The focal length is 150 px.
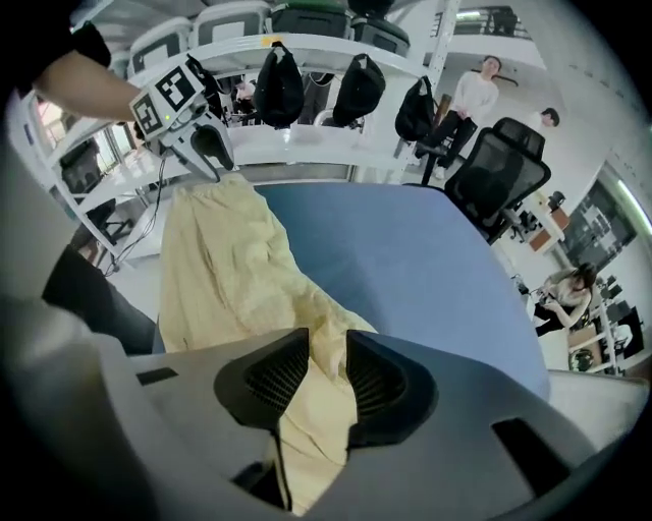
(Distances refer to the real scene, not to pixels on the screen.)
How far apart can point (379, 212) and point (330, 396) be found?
286 millimetres

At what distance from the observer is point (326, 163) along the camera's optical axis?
59.2cm

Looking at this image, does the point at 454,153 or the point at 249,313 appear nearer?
the point at 249,313

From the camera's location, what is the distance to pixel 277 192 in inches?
11.33

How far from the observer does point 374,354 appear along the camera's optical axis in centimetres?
6.8

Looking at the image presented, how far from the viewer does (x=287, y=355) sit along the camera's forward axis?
0.079m

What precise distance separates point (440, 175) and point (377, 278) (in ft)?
6.834

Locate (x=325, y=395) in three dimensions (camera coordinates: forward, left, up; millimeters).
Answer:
(102, 2, -117)

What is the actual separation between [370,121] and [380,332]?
1257 millimetres

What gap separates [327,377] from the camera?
112 millimetres

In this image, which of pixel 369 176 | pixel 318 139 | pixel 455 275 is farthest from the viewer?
pixel 369 176

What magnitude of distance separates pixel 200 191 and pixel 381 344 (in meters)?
0.334

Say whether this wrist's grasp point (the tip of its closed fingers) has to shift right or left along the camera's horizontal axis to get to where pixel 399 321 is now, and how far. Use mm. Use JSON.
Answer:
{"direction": "right", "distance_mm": 92}

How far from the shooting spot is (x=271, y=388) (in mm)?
65

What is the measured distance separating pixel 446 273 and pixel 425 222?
0.120 m

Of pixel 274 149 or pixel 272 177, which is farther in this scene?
pixel 272 177

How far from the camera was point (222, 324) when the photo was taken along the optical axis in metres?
0.131

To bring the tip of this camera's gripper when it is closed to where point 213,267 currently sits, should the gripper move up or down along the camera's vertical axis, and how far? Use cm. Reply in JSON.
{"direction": "up", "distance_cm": 3.9}

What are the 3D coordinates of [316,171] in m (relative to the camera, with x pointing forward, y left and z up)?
(1.229, 0.101, 0.724)

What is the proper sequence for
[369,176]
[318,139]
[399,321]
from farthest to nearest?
[369,176] → [318,139] → [399,321]

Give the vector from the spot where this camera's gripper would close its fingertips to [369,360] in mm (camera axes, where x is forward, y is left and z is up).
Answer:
(-35, -29, -3)

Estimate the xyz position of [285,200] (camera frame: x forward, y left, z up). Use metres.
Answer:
(0.274, 0.079, 0.102)

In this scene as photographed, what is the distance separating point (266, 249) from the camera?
187mm

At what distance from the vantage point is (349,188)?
321 mm

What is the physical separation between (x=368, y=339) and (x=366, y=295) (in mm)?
103

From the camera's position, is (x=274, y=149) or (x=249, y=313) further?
(x=274, y=149)

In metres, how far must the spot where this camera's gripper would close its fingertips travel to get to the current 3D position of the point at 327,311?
0.038
